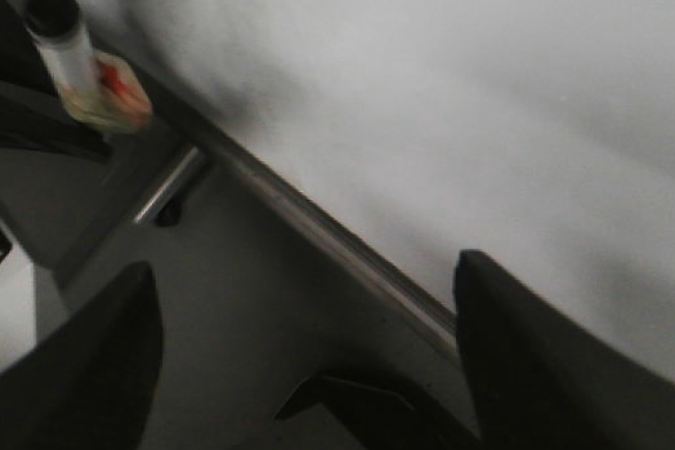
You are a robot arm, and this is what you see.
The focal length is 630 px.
gripper tip distance to the board at (432, 5) (millimeters): 118
the held pen at (65, 49) left/right of gripper: left
up-down alignment to the held pen at (65, 49), tool frame (millimeters; count down as positive): -18
